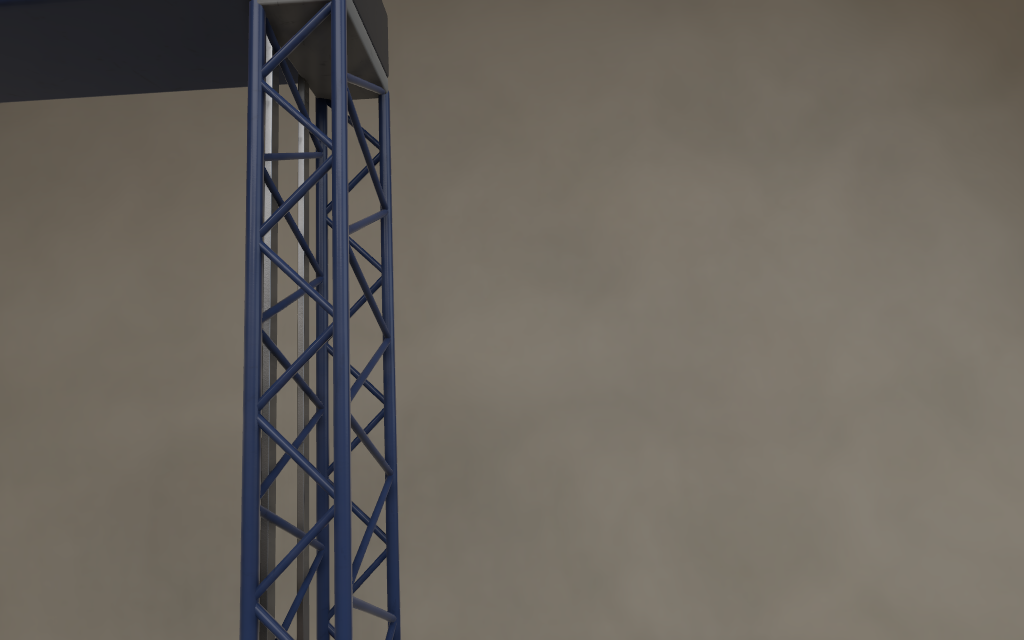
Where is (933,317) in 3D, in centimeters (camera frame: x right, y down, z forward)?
(99.0, -0.6, 134.7)

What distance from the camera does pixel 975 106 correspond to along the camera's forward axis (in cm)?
141.3

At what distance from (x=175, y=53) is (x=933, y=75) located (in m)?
1.691

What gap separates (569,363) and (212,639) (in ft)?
3.380

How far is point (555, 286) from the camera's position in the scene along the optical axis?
138.8 cm

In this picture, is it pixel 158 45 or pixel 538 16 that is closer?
pixel 158 45

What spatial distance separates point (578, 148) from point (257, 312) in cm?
121.9

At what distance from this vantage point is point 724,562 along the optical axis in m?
1.289

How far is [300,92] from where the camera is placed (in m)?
0.439

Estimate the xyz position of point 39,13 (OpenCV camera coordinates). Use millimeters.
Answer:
(-314, -203, 380)

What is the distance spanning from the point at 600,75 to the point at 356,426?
1344 millimetres

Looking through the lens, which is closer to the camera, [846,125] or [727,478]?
[727,478]

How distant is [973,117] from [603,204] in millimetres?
934

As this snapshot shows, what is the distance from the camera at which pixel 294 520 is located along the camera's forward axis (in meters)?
1.334

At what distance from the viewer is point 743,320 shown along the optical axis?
1.361 m

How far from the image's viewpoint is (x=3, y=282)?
4.718ft

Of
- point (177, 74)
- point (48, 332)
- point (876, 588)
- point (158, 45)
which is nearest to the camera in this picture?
point (158, 45)

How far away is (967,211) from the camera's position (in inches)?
54.25

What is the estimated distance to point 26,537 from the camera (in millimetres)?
1350

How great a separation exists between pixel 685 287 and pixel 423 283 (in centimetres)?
63.3

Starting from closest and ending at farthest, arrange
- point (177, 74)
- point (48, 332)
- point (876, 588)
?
point (177, 74) → point (876, 588) → point (48, 332)

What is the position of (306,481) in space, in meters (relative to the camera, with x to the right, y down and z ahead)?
(-0.145, 0.114, 0.405)

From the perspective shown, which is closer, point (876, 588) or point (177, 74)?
point (177, 74)
